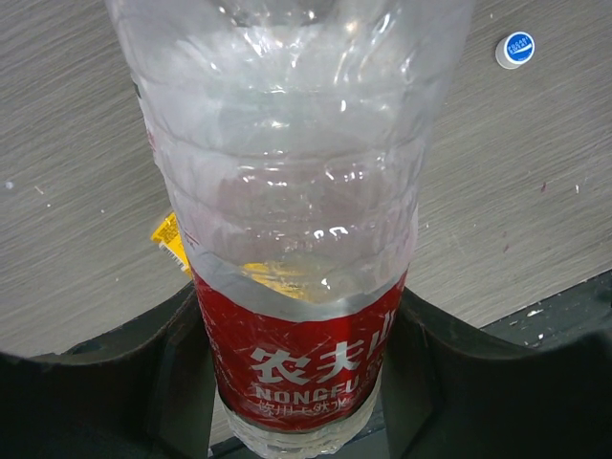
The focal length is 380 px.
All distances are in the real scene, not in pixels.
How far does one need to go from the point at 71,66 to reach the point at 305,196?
1.340 feet

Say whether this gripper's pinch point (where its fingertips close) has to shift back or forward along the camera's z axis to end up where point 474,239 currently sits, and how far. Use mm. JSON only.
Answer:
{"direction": "forward", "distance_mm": 240}

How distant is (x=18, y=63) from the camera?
0.364m

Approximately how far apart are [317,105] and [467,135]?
35.9cm

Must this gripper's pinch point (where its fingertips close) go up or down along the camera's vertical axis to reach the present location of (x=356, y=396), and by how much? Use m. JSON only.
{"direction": "down", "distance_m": 0.024}

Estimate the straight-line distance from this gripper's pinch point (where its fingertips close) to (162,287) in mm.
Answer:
291

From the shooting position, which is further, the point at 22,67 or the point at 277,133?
the point at 22,67

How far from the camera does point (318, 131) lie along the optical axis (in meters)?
0.062

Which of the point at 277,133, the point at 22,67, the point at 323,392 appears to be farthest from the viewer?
the point at 22,67

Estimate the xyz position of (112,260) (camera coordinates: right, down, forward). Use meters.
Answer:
(-0.204, 0.030, 0.391)

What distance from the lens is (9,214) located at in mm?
384

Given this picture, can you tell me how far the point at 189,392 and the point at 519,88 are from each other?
40.7 centimetres

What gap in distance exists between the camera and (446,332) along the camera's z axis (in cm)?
8.5

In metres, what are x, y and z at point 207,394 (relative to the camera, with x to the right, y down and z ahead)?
(-0.030, 0.050, 0.114)

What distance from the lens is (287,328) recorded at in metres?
0.075

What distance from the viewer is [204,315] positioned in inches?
3.63

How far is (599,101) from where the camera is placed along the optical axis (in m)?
0.370

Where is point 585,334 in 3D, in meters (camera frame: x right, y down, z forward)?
(0.302, 0.111, 0.402)

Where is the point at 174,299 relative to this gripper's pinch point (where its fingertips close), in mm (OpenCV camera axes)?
(-36, 2, -39)

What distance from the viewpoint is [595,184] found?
1.253 ft

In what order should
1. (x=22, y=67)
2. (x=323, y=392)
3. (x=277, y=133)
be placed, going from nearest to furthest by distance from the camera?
(x=277, y=133), (x=323, y=392), (x=22, y=67)

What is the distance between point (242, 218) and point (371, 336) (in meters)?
0.040

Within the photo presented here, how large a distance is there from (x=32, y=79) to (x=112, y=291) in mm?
224

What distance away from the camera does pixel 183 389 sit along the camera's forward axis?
0.295 feet

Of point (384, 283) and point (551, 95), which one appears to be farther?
point (551, 95)

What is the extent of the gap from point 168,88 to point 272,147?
0.021 m
